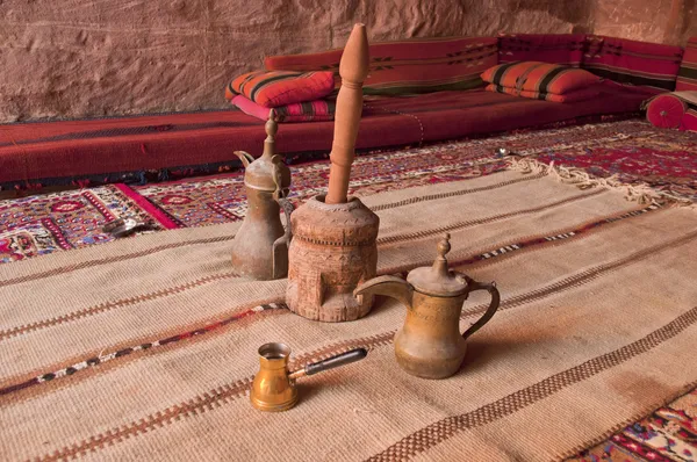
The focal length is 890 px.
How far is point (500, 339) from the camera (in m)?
1.734
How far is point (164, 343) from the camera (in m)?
1.667
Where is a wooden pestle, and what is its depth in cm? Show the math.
Location: (347, 115)
Endpoints: (333, 203), (359, 24)
Size in pixels = sqrt((359 - 333)**2 + (203 - 24)**2) = 181 px
Actual size ~ 33.9 cm
Distance from the camera = focal length * actual size / size in pixels = 890 * 33.9 / 181 = 166.7 cm
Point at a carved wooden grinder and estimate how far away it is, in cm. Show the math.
Location: (337, 215)
Endpoints: (323, 319), (358, 24)
Size in pixels = sqrt((358 - 323)**2 + (319 - 24)**2) = 297 px
Actual size ~ 56.8 cm
Distance from the camera = focal length * actual size / size in pixels = 890 * 56.8 / 297 = 170.2 cm
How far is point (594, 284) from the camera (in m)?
1.994
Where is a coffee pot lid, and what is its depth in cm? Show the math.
Location: (268, 164)
Endpoints: (266, 190), (273, 110)
Size in pixels = sqrt((273 - 266)**2 + (190 - 110)**2) = 80 px
Actual size ~ 16.4 cm
Distance from the camera = focal length * actual size / size in pixels = 890 * 16.4 / 80 = 182.4 cm
